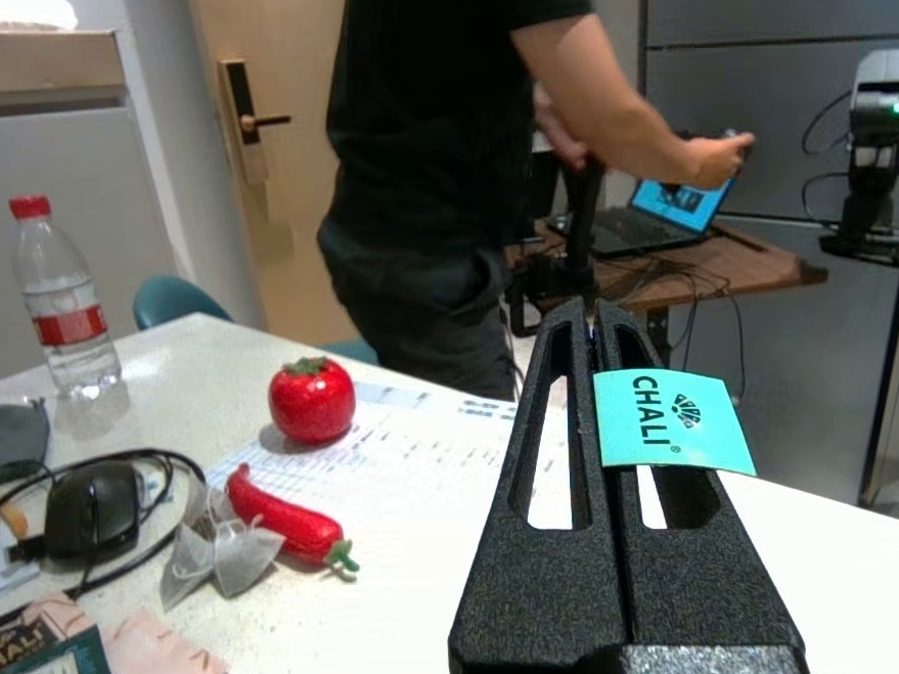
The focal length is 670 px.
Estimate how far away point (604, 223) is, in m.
1.432
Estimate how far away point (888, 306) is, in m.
1.564
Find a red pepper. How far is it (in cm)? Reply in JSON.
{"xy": [315, 543], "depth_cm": 44.7}
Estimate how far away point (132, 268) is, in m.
1.840
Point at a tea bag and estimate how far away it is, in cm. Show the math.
Position in the image: (225, 548)
Endpoints: (174, 543), (265, 571)
Apparent span = sqrt((265 - 174)**2 + (571 - 543)**2) = 95 px
True span ~ 6.6 cm
Depth = focal length * true span / apparent span = 670 * 6.6 / 95 = 46.5 cm
